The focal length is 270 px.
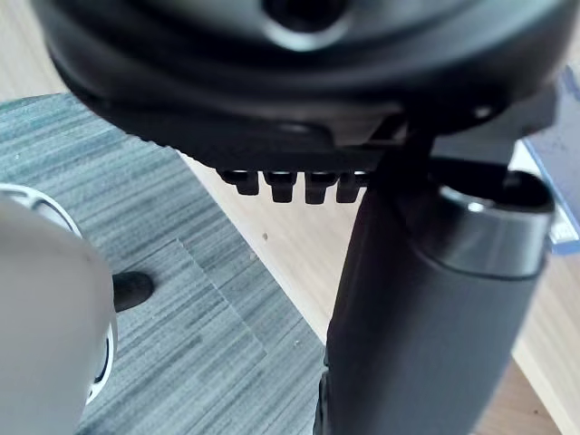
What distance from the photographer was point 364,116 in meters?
0.050

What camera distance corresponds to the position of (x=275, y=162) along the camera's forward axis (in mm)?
69

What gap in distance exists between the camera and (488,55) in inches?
1.63

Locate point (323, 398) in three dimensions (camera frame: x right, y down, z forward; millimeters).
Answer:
(7, 47, 76)

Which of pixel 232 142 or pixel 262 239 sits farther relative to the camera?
pixel 262 239

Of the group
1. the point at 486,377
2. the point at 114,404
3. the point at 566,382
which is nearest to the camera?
the point at 486,377

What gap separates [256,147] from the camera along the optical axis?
0.063 meters

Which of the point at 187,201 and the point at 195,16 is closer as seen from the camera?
the point at 195,16

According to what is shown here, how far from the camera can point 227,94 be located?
0.049m

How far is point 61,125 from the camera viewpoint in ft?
1.750

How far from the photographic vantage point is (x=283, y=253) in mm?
603

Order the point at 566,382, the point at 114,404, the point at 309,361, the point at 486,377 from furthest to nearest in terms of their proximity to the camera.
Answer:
the point at 309,361 > the point at 114,404 > the point at 566,382 > the point at 486,377

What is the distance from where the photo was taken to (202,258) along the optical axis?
59.3 cm

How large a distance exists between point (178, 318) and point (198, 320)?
0.128 feet

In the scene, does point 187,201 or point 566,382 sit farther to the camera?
point 187,201

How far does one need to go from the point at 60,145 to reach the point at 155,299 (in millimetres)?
354

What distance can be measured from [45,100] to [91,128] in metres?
0.094

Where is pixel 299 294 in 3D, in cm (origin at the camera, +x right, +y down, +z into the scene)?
(-0.2, 14.7, 62.2)

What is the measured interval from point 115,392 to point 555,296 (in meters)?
0.682

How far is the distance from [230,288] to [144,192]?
0.274 meters

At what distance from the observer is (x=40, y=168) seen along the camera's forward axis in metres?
0.508

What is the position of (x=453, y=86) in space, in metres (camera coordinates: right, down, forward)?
(0.025, -0.024, 0.045)

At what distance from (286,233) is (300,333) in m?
0.251
